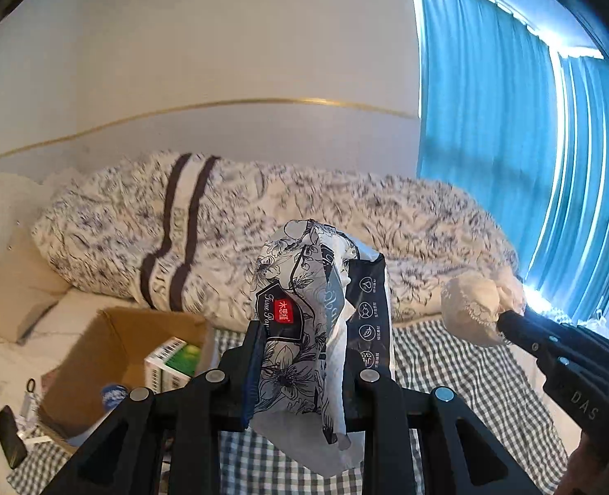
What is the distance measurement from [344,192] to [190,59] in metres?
1.04

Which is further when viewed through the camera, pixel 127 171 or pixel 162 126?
pixel 162 126

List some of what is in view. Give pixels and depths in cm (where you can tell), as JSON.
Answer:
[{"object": "rolled floral duvet", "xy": [300, 213], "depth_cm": 74.5}, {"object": "open cardboard box", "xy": [107, 345], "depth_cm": 32.0}, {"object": "black phone", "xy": [10, 435]}, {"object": "green-and-white carton", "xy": [173, 361], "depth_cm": 30.3}, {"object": "floral black-and-white tissue pack", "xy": [315, 312], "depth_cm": 10.2}]

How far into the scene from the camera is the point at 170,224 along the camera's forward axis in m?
0.69

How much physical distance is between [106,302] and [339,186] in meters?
0.78

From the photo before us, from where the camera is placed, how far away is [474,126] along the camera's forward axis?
3.742 feet

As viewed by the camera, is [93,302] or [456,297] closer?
[456,297]

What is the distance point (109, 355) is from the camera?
0.32 meters

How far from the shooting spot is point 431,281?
0.55 metres

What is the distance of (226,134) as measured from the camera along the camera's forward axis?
1078 mm

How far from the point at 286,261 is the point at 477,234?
2.540 ft

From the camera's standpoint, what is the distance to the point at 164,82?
3.091 ft

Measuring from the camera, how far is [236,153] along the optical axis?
1114mm

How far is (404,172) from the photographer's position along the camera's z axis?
1202 mm

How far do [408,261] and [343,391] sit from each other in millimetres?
608

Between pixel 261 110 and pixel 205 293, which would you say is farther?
pixel 261 110

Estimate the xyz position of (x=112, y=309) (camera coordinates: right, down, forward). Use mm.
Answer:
(-327, 100, 333)

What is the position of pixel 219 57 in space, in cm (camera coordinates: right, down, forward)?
(-39.4, -93.8, 92.8)
